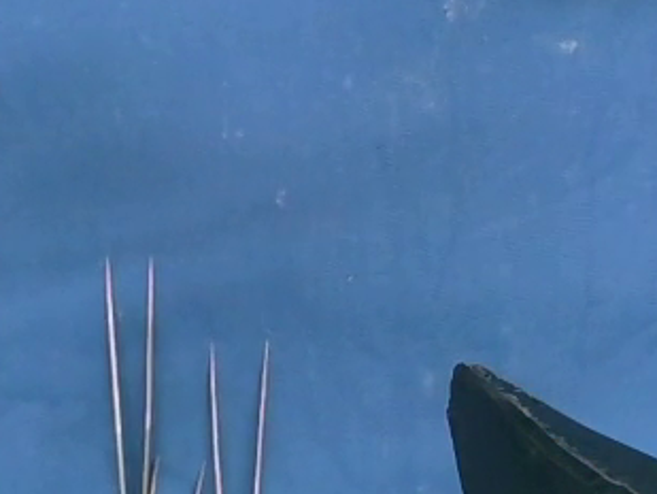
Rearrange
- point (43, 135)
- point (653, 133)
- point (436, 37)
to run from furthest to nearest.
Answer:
1. point (653, 133)
2. point (436, 37)
3. point (43, 135)

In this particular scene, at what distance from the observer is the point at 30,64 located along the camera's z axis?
22.5 centimetres

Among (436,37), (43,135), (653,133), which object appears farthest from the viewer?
(653,133)

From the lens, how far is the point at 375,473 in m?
0.282

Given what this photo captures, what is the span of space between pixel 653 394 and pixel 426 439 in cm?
8.2

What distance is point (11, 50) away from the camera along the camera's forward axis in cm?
22.3

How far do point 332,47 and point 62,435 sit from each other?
144 millimetres

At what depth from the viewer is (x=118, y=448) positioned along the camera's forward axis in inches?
10.01

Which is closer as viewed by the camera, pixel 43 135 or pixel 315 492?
pixel 43 135

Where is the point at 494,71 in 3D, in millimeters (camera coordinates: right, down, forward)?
(50, -53, 257)

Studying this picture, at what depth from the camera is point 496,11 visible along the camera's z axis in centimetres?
25.4

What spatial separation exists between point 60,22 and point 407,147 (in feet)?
0.353

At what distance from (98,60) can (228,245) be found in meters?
0.065

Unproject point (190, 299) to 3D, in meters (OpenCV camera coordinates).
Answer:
(-0.042, 0.016, 0.249)

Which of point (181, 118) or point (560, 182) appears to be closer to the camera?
point (181, 118)

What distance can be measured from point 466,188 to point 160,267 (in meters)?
0.097

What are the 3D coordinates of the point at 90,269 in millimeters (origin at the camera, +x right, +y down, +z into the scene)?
(-70, 7, 239)

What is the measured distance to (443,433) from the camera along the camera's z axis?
283 mm

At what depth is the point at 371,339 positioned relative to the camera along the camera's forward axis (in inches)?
10.49

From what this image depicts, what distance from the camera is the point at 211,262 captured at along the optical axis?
0.248 m

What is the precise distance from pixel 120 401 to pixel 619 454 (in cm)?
17.9

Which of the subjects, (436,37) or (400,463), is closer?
(436,37)

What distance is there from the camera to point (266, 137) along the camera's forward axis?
0.244 meters
